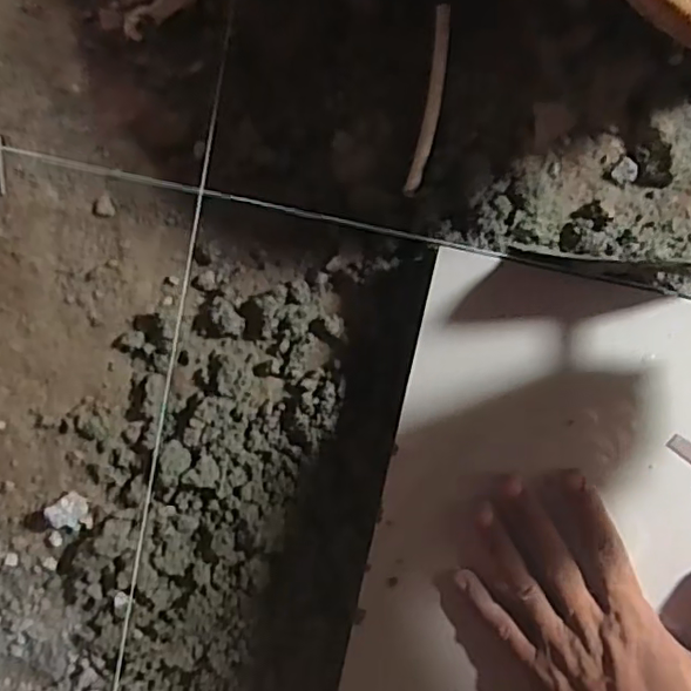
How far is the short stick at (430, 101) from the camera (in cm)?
44.1
